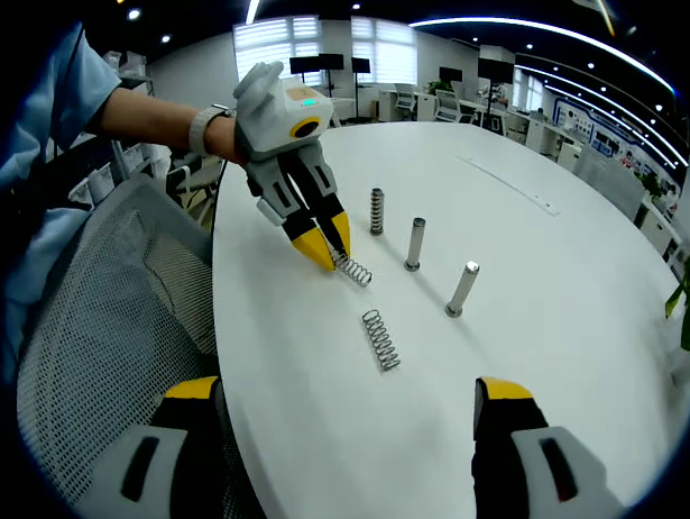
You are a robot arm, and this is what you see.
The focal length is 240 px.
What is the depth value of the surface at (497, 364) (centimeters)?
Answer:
Approx. 16.1 centimeters
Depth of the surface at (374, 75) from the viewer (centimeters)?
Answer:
Approx. 375.3 centimeters
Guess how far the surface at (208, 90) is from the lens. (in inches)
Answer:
Approx. 113.3 inches
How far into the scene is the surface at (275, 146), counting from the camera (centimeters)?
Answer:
Approx. 18.4 centimeters
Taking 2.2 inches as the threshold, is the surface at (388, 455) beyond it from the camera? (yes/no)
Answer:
Yes
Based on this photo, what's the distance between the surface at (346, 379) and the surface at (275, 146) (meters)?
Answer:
Approx. 0.202 meters
